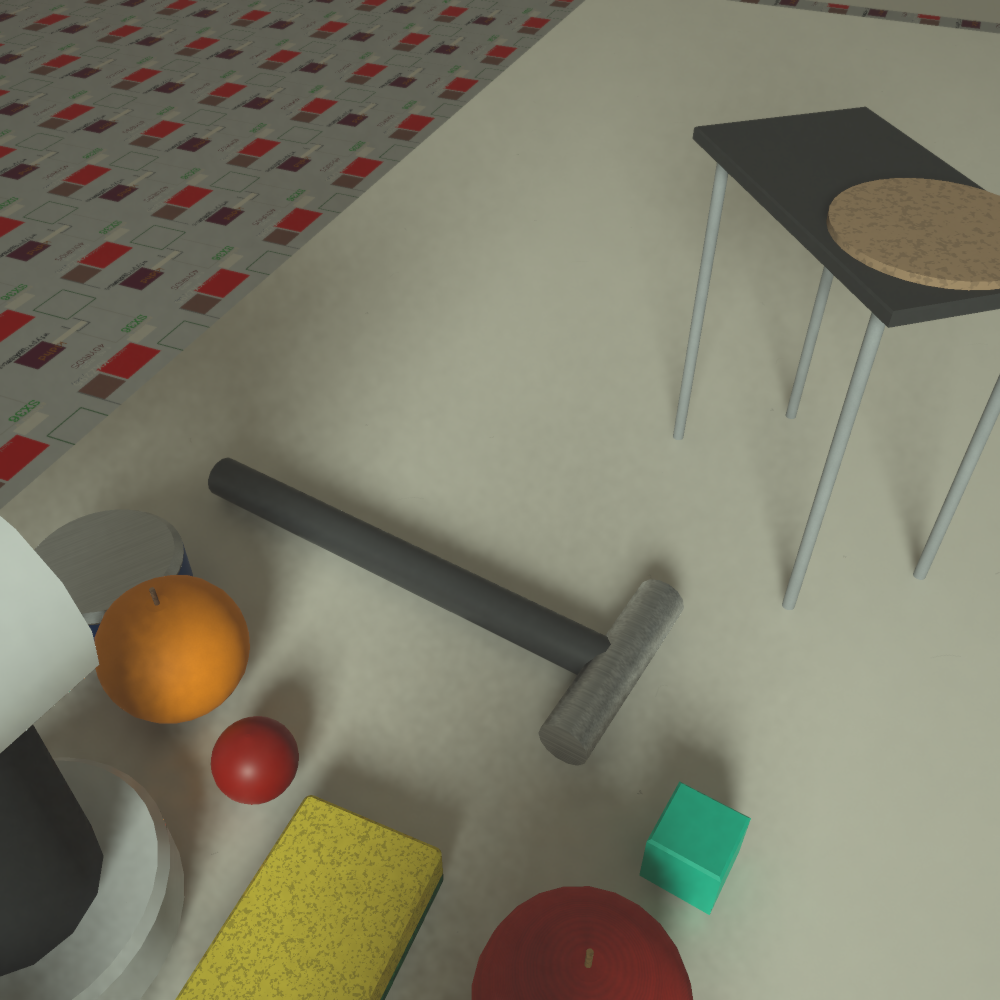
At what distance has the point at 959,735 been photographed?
48.4cm

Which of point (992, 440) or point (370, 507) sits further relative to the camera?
point (992, 440)

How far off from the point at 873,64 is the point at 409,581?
0.990 m

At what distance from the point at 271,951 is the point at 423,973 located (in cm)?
6.4

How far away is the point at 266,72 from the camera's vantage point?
340.5 centimetres

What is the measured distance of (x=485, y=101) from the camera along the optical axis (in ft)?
3.552

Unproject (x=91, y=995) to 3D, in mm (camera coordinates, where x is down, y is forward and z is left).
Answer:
(186, 363, 153)

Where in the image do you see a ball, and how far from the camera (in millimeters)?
(254,760), 431 millimeters

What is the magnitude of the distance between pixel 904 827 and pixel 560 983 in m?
0.206

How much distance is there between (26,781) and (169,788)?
5.44 inches

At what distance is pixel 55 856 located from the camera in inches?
13.99

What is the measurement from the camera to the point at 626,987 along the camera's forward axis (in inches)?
12.85

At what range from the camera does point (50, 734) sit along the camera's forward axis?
1.586 ft

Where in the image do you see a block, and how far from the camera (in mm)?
(694,847), 405 mm

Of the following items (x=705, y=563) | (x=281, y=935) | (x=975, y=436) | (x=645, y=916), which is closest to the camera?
(x=645, y=916)

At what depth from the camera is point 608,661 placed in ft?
1.588

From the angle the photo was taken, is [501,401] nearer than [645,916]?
No

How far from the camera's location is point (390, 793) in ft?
1.509

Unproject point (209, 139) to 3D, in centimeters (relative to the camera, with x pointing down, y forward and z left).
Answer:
(-111.4, 298.9, 89.7)
